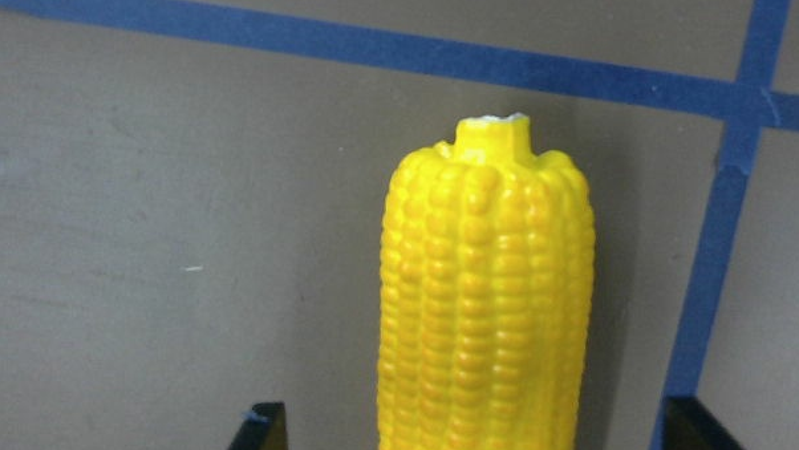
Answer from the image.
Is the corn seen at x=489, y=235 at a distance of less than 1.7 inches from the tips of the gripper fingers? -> No
